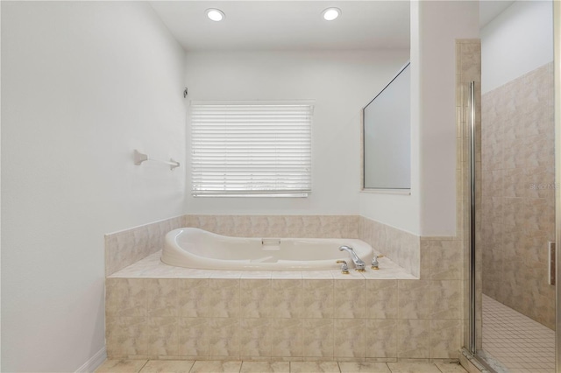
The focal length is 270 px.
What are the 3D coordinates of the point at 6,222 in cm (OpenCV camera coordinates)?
(-103, 14, 102)

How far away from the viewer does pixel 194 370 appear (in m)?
1.49

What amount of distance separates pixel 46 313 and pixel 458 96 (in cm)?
236

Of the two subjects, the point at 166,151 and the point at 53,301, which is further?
the point at 166,151

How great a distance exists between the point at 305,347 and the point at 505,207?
1542 millimetres

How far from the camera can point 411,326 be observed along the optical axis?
1567 millimetres

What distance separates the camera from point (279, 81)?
2.75 meters

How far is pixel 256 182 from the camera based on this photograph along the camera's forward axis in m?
2.75

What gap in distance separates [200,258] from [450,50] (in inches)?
78.7

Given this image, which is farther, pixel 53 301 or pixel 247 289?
pixel 247 289

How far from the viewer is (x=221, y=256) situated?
2459 millimetres

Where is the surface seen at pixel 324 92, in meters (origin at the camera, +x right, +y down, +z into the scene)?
(0.45, -0.96, 2.74)

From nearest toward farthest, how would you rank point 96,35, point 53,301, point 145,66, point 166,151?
point 53,301, point 96,35, point 145,66, point 166,151

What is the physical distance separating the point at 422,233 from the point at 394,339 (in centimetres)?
63

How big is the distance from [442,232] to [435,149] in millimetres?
490

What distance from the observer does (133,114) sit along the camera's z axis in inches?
73.4

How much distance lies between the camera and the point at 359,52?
2732 mm

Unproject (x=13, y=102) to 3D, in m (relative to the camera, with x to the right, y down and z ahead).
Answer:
(-1.03, -0.32, 1.05)

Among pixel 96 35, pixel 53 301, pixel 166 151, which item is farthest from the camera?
pixel 166 151

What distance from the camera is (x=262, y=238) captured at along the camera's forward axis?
2.55 meters

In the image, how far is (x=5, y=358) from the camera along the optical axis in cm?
101

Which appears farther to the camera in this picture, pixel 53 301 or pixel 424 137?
pixel 424 137

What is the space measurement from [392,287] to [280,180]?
149 cm
